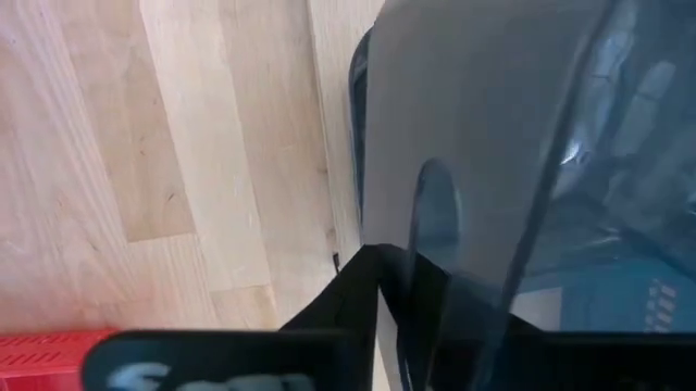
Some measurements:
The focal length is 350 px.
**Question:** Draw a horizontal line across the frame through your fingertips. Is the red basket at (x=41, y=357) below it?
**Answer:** yes

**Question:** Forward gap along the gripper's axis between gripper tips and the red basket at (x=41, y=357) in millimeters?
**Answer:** ~79 millimetres

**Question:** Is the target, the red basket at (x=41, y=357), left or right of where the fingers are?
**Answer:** left

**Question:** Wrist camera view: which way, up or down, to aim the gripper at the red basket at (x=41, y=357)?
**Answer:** down

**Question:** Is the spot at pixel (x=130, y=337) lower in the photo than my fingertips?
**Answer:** yes

